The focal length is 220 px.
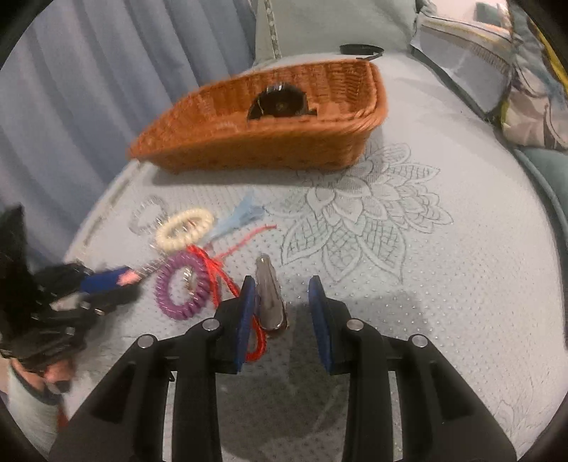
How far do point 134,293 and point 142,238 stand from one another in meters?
0.06

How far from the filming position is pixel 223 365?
6.2 centimetres

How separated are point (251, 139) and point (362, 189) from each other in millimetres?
93

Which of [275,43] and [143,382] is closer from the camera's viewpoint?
[143,382]

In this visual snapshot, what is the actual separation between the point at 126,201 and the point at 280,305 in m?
0.29

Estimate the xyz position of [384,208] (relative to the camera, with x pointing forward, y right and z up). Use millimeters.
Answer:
(150, 75, 17)

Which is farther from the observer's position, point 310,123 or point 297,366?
point 310,123

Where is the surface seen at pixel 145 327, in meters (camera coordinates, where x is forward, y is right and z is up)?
(0.138, -0.110, -0.077)

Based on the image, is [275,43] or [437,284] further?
[275,43]

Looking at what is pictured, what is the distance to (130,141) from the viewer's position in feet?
1.51

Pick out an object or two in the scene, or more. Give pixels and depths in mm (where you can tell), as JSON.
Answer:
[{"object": "silver clip", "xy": [271, 297], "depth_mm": 124}, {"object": "blue curtain", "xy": [89, 89]}]

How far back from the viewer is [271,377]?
0.10 m

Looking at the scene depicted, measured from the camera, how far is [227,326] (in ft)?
0.26

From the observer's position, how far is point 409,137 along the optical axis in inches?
7.71

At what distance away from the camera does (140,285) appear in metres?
0.16

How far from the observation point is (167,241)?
0.522 feet

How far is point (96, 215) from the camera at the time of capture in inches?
11.59

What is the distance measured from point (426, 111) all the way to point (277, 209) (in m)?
0.27
